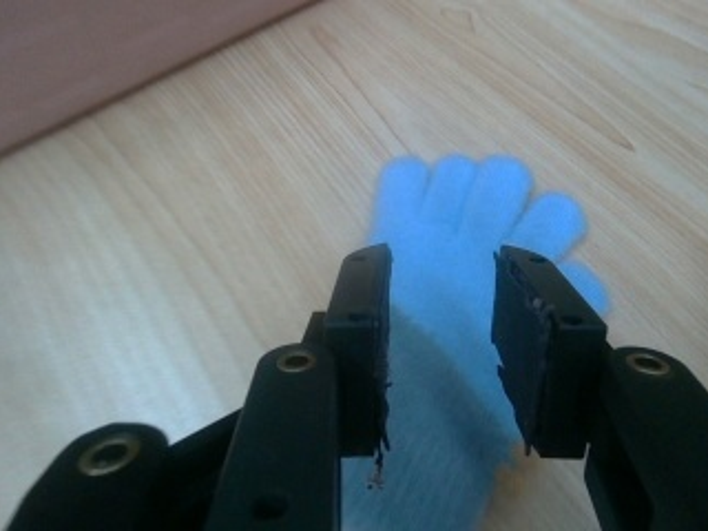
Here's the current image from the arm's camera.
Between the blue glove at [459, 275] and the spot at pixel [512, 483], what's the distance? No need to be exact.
roughly 6 cm
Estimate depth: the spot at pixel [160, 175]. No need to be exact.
roughly 20 cm
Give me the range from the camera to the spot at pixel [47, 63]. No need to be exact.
roughly 19 cm
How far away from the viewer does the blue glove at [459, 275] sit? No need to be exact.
roughly 15 cm
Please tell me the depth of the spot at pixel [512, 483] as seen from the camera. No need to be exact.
roughly 13 cm
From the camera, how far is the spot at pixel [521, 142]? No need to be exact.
roughly 19 cm
